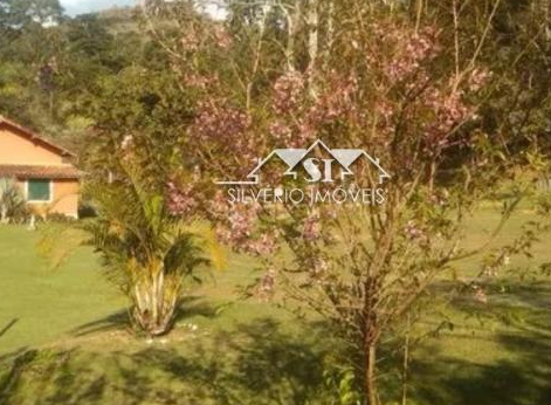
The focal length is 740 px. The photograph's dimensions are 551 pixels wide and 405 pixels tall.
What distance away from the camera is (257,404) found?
19.9ft

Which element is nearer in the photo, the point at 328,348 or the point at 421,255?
the point at 421,255

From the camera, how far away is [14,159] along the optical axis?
33170 mm

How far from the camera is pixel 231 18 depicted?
11.7 ft

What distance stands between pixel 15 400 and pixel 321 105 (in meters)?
4.62

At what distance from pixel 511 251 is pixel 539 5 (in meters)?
1.07

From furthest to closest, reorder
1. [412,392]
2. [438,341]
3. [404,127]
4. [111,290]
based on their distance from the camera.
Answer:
[111,290]
[438,341]
[412,392]
[404,127]

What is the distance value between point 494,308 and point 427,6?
6.02 metres

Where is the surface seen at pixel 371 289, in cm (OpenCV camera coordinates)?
(41, 37, 319)

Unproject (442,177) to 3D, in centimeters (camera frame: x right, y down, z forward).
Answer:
(75, -11, 328)

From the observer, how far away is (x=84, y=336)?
327 inches

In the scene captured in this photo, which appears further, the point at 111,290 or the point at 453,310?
the point at 111,290

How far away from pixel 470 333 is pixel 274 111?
15.8 feet

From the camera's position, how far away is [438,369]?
642cm

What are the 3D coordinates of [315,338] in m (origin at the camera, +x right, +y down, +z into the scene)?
(0.42, 1.42, 7.79)

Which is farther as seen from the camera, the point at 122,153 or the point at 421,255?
the point at 122,153

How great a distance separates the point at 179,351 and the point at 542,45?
5.48 metres

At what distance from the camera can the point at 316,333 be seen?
26.3 feet

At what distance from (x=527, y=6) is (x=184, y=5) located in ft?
5.20

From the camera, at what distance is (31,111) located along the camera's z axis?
44.9 meters

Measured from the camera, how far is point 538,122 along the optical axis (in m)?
3.16

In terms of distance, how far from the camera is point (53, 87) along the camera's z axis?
194 inches

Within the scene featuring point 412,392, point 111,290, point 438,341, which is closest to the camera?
point 412,392
